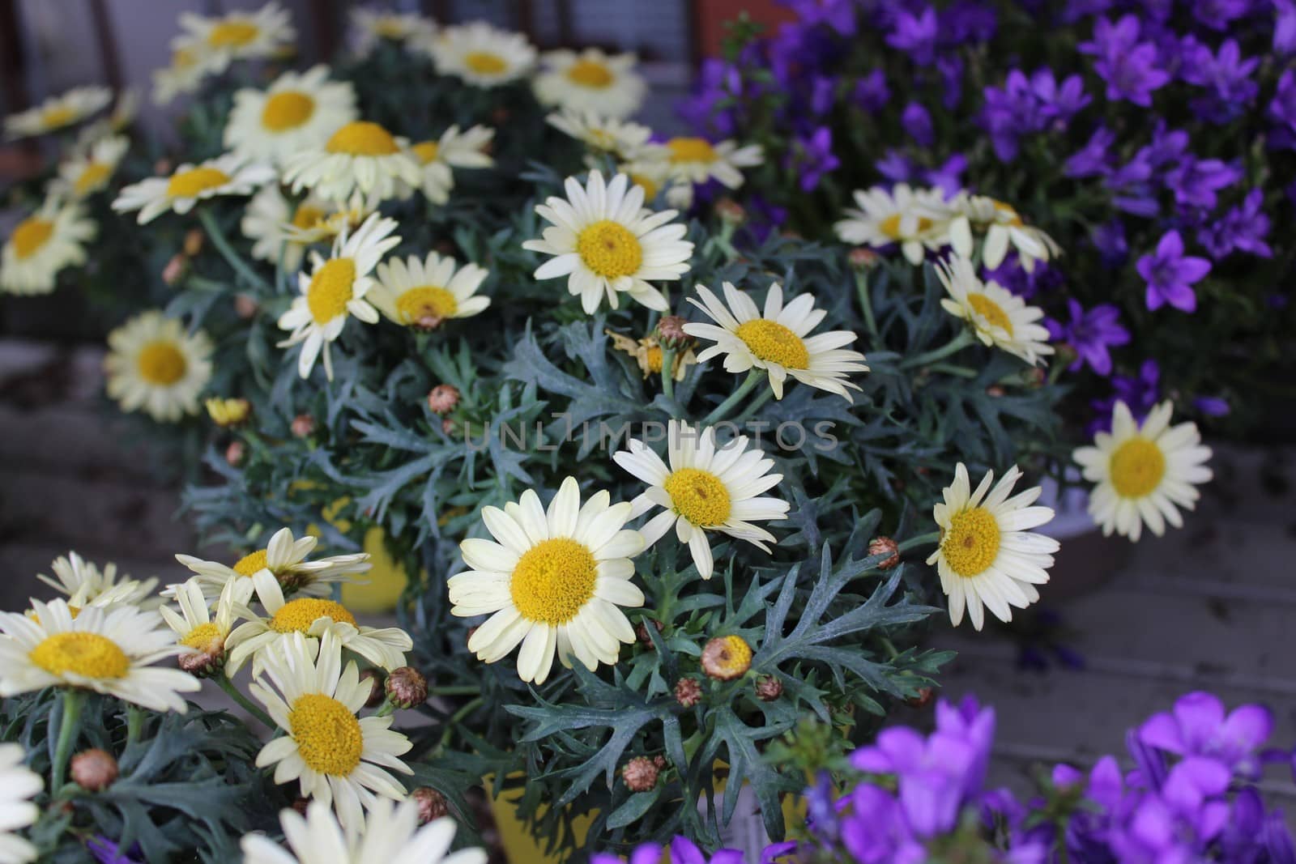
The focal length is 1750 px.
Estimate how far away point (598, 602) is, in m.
0.40
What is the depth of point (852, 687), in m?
0.42
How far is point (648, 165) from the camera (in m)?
0.53
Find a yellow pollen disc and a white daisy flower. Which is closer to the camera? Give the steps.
Yellow pollen disc: at (81, 656), depth ~ 36.2 cm
White daisy flower: at (550, 580), depth ~ 40.0 cm
Depths: 36.2 < 40.0
Answer: yellow pollen disc
